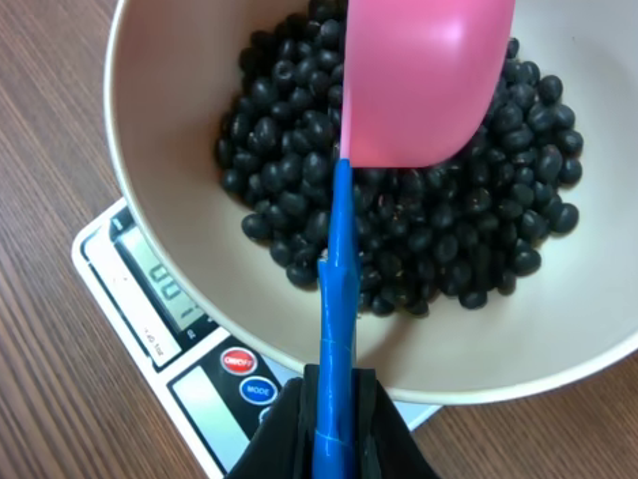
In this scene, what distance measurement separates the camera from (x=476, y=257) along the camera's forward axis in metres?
0.151

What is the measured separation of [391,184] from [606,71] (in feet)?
0.276

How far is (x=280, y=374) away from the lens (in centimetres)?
17.8

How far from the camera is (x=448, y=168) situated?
0.157 metres

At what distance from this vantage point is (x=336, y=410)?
6.7cm

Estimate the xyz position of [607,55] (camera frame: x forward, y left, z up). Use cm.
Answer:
(14.5, -9.8, 6.3)

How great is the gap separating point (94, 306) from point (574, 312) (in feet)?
0.654

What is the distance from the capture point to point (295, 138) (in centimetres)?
15.0

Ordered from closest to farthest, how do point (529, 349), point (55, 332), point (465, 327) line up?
point (529, 349), point (465, 327), point (55, 332)

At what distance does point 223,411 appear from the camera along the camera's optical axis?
0.180 metres

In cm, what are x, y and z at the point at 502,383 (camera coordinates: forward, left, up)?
(10.2, -4.3, -3.4)

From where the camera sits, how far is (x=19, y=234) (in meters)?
0.219

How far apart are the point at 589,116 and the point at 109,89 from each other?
0.521ft

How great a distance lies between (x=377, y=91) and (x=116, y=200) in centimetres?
16.7

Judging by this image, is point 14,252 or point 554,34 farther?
point 14,252

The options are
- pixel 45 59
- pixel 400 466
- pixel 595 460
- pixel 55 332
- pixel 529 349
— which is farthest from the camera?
pixel 45 59

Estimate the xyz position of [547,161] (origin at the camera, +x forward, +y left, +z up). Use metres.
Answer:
(0.154, -0.082, 0.028)

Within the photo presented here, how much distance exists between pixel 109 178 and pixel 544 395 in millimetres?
228

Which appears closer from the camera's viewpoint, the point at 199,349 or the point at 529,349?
the point at 529,349

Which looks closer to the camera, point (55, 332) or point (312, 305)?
point (312, 305)

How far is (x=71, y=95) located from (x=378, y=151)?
0.647ft

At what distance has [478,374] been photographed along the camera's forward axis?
11.0cm

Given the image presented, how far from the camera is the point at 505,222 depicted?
0.501 ft
